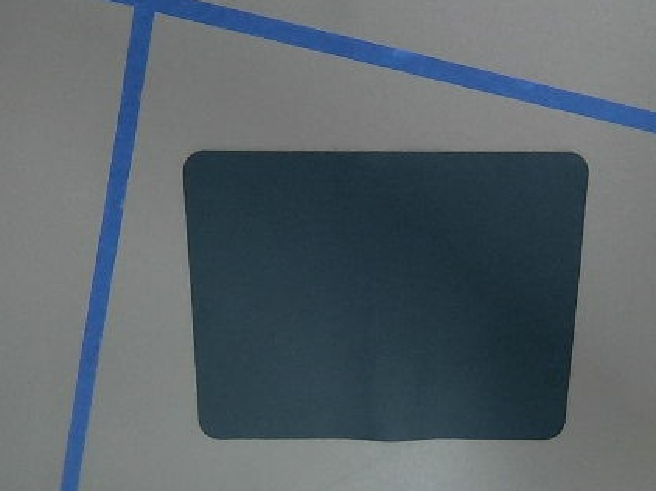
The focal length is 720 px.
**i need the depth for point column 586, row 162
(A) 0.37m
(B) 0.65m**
(A) 0.37m

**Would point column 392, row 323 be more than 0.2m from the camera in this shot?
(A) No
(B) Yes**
(B) Yes

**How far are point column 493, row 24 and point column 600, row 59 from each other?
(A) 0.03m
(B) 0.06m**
(B) 0.06m

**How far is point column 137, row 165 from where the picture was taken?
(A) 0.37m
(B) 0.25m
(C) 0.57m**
(A) 0.37m

